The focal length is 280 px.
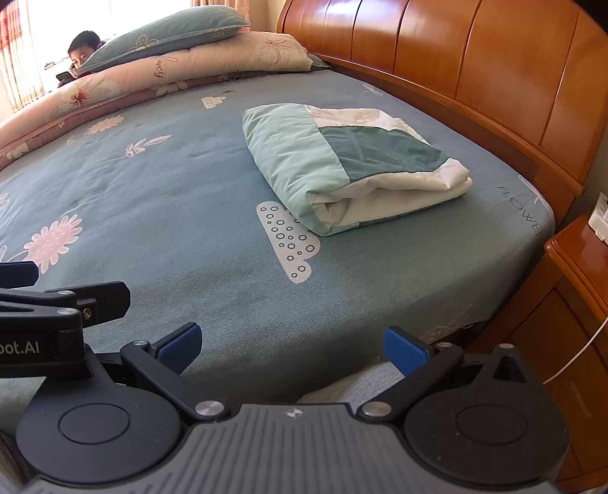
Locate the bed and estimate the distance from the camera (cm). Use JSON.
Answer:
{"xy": [171, 182], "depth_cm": 41.2}

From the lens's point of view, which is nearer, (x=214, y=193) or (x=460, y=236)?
(x=460, y=236)

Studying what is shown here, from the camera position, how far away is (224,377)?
0.761ft

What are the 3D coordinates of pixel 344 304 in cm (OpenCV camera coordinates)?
(4.9, 4.1, 26.6)

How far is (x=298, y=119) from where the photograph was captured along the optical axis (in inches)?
14.89

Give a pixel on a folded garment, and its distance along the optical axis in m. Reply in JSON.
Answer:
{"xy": [342, 167], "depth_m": 0.290}

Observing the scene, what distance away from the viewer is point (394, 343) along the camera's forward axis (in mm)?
119

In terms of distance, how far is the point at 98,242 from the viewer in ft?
1.081

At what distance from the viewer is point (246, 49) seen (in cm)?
83.5

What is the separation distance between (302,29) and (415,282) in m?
1.457

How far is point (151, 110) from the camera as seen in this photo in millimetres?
739

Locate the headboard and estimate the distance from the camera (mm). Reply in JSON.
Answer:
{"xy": [474, 57], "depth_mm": 417}

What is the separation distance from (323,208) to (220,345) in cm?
17.2

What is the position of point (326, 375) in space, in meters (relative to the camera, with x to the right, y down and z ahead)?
(0.033, 0.115, 0.271)

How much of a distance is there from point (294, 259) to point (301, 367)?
113 millimetres

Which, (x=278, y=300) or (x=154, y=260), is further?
(x=154, y=260)

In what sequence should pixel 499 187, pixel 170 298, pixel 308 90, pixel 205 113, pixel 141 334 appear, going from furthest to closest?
pixel 308 90 > pixel 205 113 > pixel 499 187 > pixel 170 298 > pixel 141 334

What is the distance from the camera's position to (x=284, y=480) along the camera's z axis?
37 millimetres

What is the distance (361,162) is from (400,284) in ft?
0.457

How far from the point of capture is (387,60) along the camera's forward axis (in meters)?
0.688
